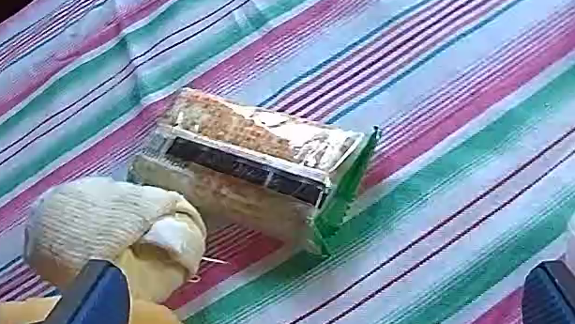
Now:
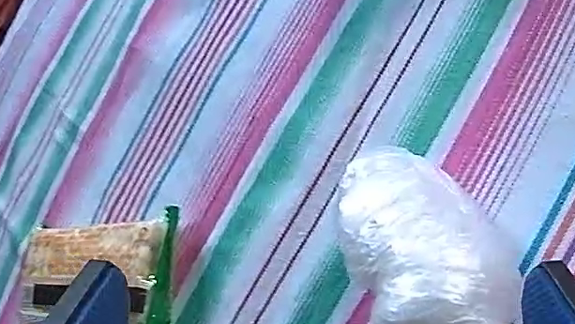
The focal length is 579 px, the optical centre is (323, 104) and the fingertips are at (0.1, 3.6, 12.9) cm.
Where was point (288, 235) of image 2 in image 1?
[485, 198]
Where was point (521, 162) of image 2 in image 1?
out of view
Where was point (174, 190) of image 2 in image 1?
[371, 117]
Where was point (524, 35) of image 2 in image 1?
out of view
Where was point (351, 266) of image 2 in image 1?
out of view
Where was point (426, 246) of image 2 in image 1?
out of view
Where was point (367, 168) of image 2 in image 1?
out of view
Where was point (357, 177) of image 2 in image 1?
out of view
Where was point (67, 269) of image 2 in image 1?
[230, 137]
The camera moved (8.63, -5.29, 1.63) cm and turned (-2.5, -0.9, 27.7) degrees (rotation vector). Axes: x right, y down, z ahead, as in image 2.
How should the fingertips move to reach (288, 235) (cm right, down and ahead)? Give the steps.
Same point in image 1: (485, 198)
Lens distortion: small
Corrected for the turn = (485, 198) rotated by (2.5, 0.9, -27.7) degrees = (513, 85)
Disparity in x = 513 - 288 = 225 px
Pixels from centre = 513 - 323 = 190 px
Depth = (focal length · move right - pixels from centre · move ahead) / disparity = (579 · 8.63 - 190 · 1.63) / 225 = (4996.77 - 309.7) / 225 = 4687.07 / 225 = 20.8 cm
Right of the camera = (x - centre x) · depth / focal length = (288 - 323) · 20.8 / 579 = -1.3 cm
Down from the camera = (y - centre y) · depth / focal length = (235 - 104) · 20.8 / 579 = 4.7 cm
Offset = (right, down, depth) - fingertips = (-1.3, 4.7, 20.8) - (0.1, 3.6, 12.9) = (-1.4, 1.1, 7.9) cm
Between the fingers? no
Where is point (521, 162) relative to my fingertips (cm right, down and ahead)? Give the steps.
Same point in image 1: out of view, so can't triangulate
Depth ≈ 16.6 cm
Right of the camera ≈ 5.9 cm
Down from the camera ≈ 1.7 cm
Offset = (right, down, depth) - fingertips = (5.9, 1.7, 16.6) - (0.1, 3.6, 12.9) = (5.8, -1.9, 3.7) cm
Between the fingers? no
